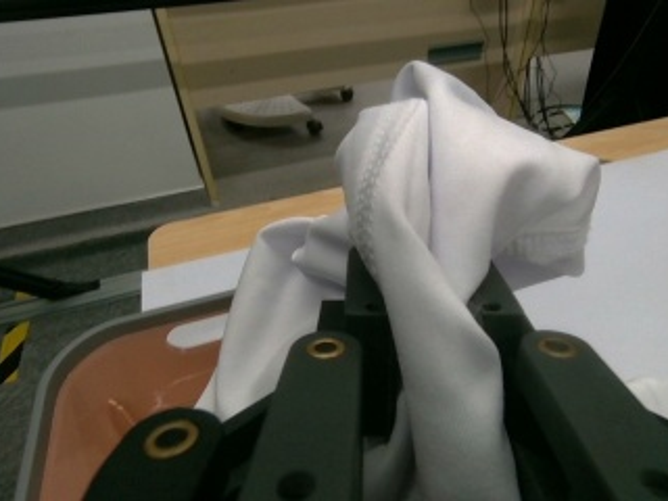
**Distance from camera to pixel 72,335: does it exceed 60 centimetres? Return a boolean.**
True

**Tell me how far into the scene pixel 28,174 sits, measured from the camera. Don't use digits.**
One hundred thirty-three centimetres

**I'd like the distance from the camera to pixel 126,332. Don't use digits.**
Twenty-seven centimetres

**I'd like the distance from the camera to pixel 472,278. Don't use digits.**
Nine centimetres

**Which of these is closer to the viewer: pixel 428,82 or pixel 55,168?**
Pixel 428,82

**i need the depth for pixel 9,26
Don't use digits.**
One hundred ten centimetres

